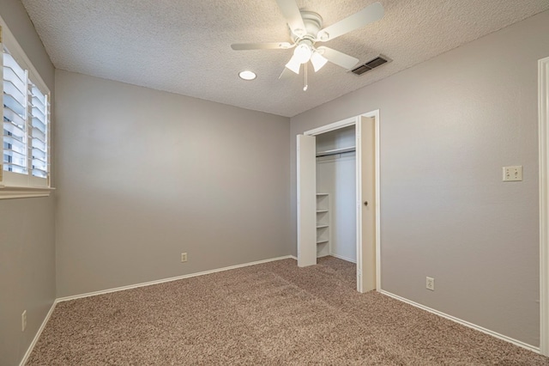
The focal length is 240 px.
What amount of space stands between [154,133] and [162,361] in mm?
2441

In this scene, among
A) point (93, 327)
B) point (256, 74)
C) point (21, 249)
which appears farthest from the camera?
point (256, 74)

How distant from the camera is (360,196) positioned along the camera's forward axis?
110 inches

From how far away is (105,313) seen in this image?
2.32m

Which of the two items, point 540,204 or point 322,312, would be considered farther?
point 322,312

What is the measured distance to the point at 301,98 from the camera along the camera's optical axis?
3402mm

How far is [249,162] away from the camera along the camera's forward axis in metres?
3.84

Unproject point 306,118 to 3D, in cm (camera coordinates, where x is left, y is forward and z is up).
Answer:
(-52, 394, 105)

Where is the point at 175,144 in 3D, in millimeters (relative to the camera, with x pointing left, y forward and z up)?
(1313, 3211, 506)

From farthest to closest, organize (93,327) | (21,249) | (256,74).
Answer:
1. (256,74)
2. (93,327)
3. (21,249)

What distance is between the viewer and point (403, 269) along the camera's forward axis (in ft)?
8.46

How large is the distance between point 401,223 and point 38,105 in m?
3.62

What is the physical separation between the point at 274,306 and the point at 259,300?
0.21m

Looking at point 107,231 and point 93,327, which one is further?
point 107,231

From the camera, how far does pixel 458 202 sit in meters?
2.18

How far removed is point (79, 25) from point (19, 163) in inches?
44.7

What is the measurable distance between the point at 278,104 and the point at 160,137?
1.72m

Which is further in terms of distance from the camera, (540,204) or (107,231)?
(107,231)

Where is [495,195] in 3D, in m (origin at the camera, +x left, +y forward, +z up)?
(-1.78, 1.96, -0.10)

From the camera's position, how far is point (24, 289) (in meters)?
1.69

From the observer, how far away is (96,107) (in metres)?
2.74

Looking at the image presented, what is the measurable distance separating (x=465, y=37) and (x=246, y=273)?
3473mm

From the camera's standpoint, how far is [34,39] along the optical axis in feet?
6.32
